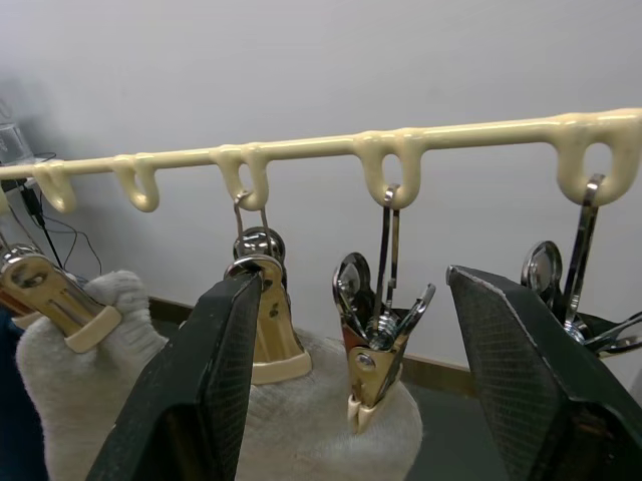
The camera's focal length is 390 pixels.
Which of the point at (x=498, y=288) and the point at (x=139, y=398) is the camera farther from?
Answer: The point at (x=498, y=288) is further away.
Which of the point at (x=257, y=305) and the point at (x=210, y=352) is the camera farther from?
Answer: The point at (x=257, y=305) is further away.
Camera distance of the point at (x=527, y=365)?
Answer: Close to 6.8 centimeters.
The point at (x=509, y=458) is how far from the camera?
Answer: Close to 7.4 centimeters.
